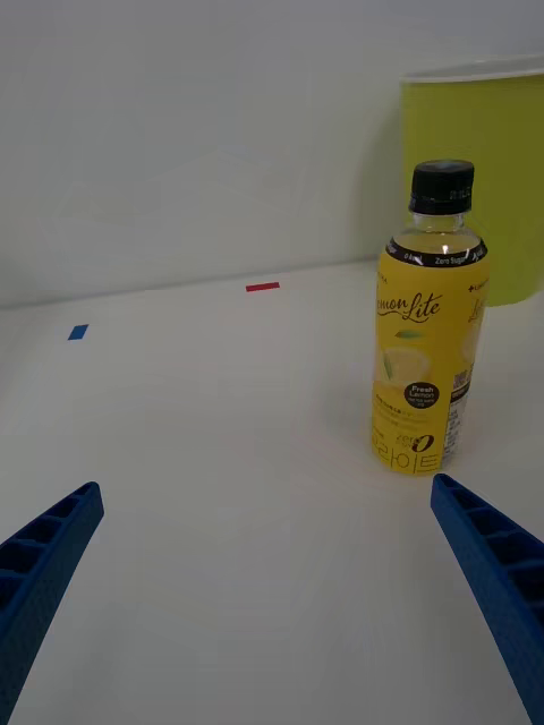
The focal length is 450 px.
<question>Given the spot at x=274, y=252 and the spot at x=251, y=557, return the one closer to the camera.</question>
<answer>the spot at x=251, y=557</answer>
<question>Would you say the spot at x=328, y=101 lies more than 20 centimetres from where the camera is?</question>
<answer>yes</answer>
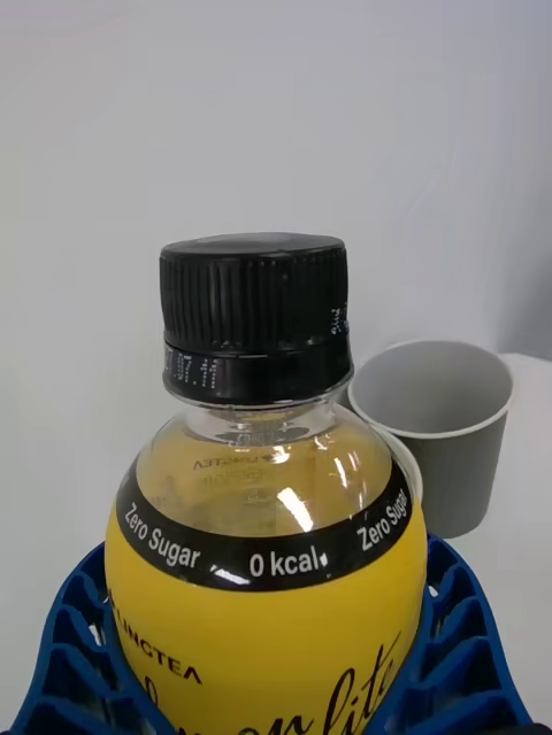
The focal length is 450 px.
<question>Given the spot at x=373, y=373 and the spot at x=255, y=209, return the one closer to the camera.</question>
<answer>the spot at x=255, y=209</answer>
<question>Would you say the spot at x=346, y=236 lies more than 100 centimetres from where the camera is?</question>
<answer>no</answer>
